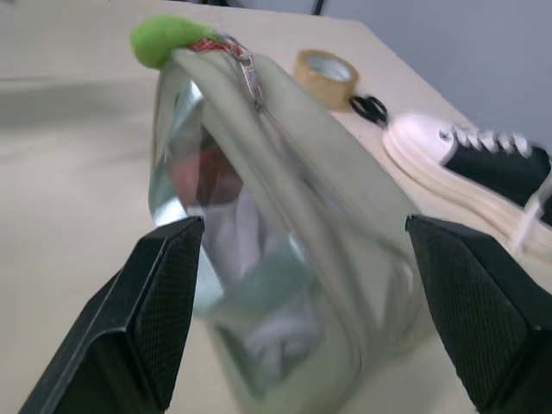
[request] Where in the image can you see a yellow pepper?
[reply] No yellow pepper in this image
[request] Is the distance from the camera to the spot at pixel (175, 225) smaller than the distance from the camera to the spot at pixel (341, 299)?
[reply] Yes
